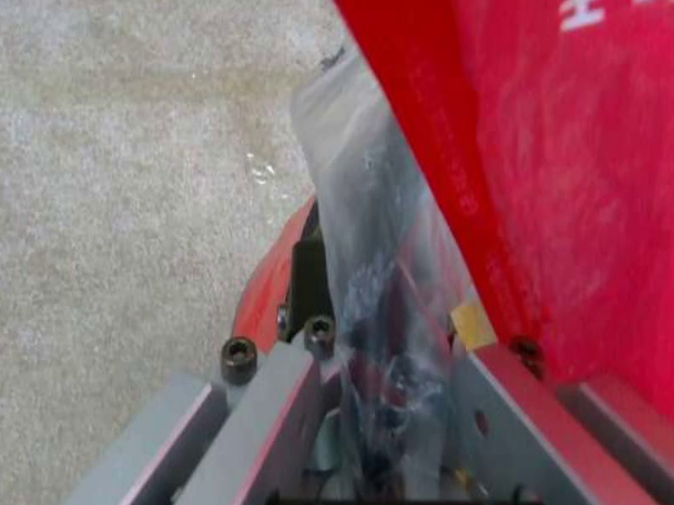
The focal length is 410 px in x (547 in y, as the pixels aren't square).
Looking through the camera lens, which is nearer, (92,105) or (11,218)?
(11,218)

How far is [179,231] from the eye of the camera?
43.4cm

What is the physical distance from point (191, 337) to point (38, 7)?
36.1 centimetres

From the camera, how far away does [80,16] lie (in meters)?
0.482

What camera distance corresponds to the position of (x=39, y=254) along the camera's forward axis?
360 mm

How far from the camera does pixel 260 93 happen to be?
0.569 meters

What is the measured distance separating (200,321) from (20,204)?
0.614 ft

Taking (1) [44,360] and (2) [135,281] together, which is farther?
(2) [135,281]

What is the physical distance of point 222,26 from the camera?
586 mm

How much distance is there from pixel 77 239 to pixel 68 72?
0.552 ft

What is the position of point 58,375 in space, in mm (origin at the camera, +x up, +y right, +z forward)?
(-78, -235, 335)

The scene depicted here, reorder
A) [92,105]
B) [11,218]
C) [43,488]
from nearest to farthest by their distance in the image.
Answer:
[43,488] < [11,218] < [92,105]

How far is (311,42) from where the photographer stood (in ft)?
2.173

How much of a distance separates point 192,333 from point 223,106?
0.791 ft

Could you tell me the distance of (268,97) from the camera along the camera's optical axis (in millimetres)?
570

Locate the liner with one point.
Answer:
(382, 266)

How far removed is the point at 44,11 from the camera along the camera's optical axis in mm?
462

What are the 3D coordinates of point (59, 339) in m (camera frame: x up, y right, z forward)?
(-0.057, -0.241, 0.344)
